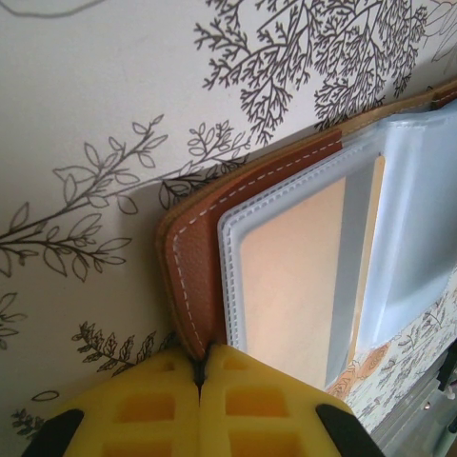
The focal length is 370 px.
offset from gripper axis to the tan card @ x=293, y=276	0.024 metres to the right, 0.021 metres up
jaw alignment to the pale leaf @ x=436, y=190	0.080 metres to the right, 0.030 metres up
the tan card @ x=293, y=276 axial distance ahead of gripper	0.009 metres
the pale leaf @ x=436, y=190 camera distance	0.123 metres
